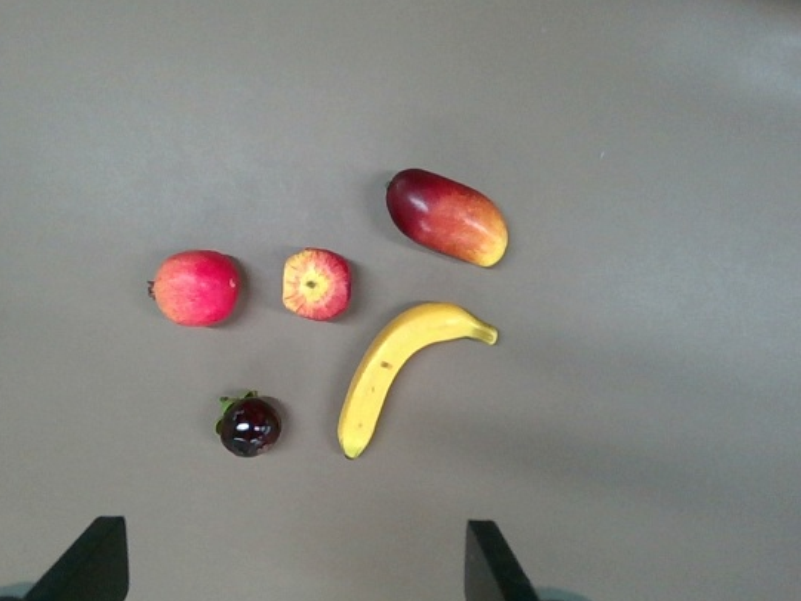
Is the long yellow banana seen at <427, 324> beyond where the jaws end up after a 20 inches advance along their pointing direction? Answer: No.
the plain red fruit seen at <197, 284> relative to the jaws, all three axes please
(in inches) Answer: 4.5 inches left, then 2.9 inches up, then 14.6 inches forward.
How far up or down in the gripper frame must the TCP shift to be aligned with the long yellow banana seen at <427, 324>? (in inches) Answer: 1.4 inches up.
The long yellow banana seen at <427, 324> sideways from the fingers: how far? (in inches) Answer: 3.9 inches right.
